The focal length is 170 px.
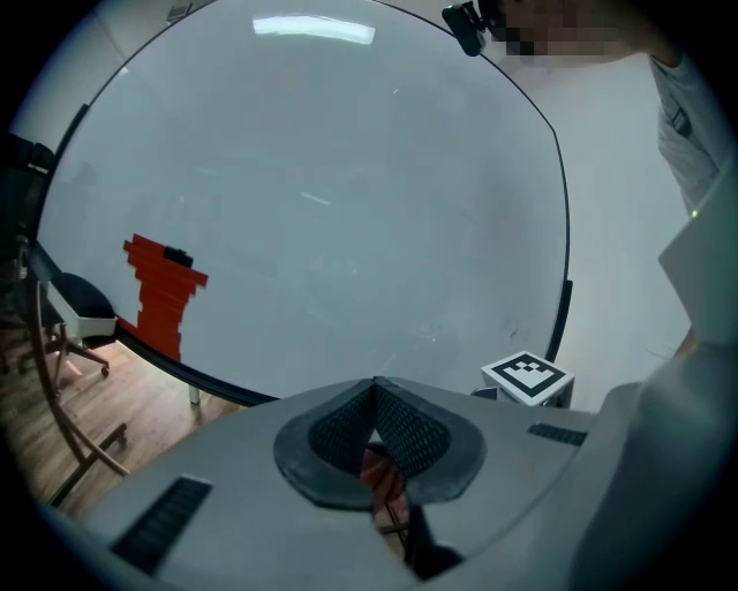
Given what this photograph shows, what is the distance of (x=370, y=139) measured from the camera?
14.8 centimetres

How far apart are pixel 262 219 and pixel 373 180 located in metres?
0.110

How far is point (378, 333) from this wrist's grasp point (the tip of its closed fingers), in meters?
0.061

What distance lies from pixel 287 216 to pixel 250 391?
0.171 meters

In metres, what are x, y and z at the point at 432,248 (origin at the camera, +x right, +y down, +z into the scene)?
(0.067, -0.050, 0.177)

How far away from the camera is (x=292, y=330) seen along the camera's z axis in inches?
5.77

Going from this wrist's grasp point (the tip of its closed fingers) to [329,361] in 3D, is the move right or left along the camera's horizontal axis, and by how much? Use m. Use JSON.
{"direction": "left", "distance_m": 0.047}

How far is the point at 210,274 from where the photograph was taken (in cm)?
12.2

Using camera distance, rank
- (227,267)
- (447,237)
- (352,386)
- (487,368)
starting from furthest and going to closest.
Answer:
1. (447,237)
2. (487,368)
3. (227,267)
4. (352,386)

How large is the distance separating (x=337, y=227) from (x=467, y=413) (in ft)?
0.525

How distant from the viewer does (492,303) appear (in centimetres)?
21.0

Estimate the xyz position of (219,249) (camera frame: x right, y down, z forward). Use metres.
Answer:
(-0.133, -0.040, 0.123)

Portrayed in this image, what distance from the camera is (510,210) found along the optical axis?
0.691 ft

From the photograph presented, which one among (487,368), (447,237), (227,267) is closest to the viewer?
(227,267)

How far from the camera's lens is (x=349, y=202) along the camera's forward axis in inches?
5.91

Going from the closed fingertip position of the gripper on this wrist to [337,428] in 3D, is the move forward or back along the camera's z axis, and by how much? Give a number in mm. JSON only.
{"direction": "back", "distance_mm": 41}

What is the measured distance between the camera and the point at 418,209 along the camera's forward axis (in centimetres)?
16.9

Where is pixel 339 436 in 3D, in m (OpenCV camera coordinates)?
(-0.015, 0.068, 0.069)

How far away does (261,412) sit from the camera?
0.205 feet

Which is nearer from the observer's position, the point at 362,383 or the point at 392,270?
the point at 362,383

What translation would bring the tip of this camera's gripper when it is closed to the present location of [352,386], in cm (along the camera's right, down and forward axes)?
(-1.9, 0.1, -1.4)

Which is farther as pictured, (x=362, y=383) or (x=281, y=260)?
(x=281, y=260)

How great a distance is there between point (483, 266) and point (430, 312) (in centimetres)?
10.0

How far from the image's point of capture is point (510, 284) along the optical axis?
0.720 ft

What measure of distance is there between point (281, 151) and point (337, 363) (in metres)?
0.212

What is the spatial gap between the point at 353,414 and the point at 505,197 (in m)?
0.327

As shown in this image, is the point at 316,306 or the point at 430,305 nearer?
the point at 316,306
